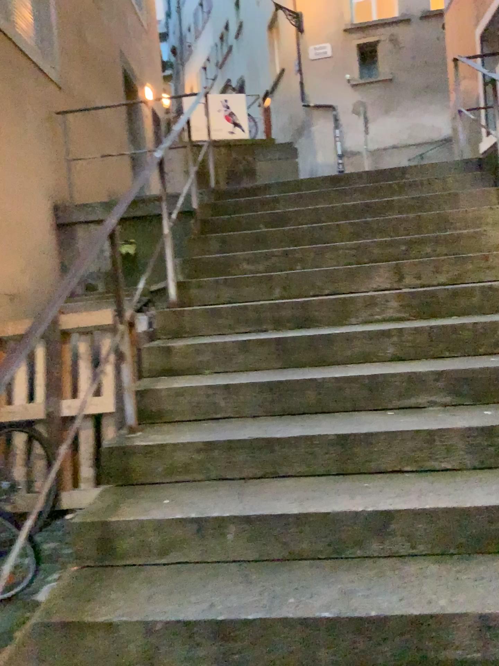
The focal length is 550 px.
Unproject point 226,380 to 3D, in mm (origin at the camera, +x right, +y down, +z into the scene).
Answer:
(-105, 255, 2598)

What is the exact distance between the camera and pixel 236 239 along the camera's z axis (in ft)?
12.9

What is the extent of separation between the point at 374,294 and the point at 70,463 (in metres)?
2.12

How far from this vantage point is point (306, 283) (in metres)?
3.29

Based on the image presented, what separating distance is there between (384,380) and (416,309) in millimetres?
624

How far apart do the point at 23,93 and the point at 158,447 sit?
378cm

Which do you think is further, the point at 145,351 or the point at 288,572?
the point at 145,351

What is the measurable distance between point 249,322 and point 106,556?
4.84 feet

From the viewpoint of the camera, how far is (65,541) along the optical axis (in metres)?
2.87

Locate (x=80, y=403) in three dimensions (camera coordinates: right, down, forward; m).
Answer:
(-1.00, 0.46, 3.29)

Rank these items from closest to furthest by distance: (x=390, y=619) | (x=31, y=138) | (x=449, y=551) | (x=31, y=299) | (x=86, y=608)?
(x=390, y=619) → (x=86, y=608) → (x=449, y=551) → (x=31, y=299) → (x=31, y=138)

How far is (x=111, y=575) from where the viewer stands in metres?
1.80

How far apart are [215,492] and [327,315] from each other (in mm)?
1283

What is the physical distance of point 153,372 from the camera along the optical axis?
9.00 feet

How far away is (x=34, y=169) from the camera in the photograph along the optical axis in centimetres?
481

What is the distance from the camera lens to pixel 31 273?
14.8ft

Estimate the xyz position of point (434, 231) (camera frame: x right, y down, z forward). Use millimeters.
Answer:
(1261, -639, 3744)

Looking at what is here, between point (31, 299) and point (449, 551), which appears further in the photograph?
point (31, 299)

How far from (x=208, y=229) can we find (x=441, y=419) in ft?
8.33

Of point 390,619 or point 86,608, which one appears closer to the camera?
point 390,619

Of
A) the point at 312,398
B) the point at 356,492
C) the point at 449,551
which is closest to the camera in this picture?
the point at 449,551

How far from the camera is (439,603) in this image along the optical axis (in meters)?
1.52

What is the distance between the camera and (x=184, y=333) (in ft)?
9.80
